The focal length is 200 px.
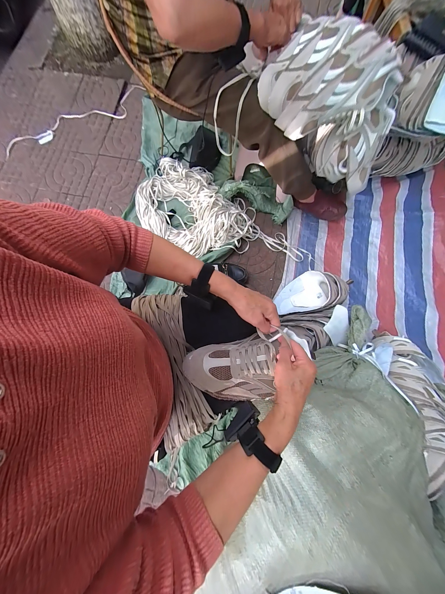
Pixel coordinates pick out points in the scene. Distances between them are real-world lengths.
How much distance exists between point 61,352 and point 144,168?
1.070 meters

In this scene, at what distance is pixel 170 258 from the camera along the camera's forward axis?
13.09 inches

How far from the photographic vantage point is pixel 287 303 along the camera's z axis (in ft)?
2.627

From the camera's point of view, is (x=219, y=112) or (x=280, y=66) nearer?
(x=280, y=66)

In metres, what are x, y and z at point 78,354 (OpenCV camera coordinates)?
(-0.137, 0.055, 0.187)

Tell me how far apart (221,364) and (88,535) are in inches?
10.32

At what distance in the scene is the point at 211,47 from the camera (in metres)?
0.429

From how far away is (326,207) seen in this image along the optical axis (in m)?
0.832

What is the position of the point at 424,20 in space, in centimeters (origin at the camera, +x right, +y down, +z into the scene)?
(65.9, -90.0, 63.9)

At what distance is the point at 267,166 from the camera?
2.299 feet

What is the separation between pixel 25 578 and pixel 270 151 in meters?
0.887

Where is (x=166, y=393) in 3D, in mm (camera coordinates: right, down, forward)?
(-96, 166, 336)

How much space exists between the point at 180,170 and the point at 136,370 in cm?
91.2

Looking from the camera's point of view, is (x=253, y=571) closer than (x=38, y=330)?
No

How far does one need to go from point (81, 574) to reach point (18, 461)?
0.105m

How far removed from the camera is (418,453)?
44.3 centimetres

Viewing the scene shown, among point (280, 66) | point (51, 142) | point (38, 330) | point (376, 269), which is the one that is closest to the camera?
point (38, 330)

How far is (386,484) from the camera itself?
1.318 ft

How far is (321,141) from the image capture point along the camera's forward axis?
614mm

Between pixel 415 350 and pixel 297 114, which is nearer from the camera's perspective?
pixel 297 114

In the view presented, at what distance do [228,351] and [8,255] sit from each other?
352 millimetres

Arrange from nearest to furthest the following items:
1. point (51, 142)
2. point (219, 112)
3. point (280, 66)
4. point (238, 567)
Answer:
point (238, 567)
point (280, 66)
point (219, 112)
point (51, 142)

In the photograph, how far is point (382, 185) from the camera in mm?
877
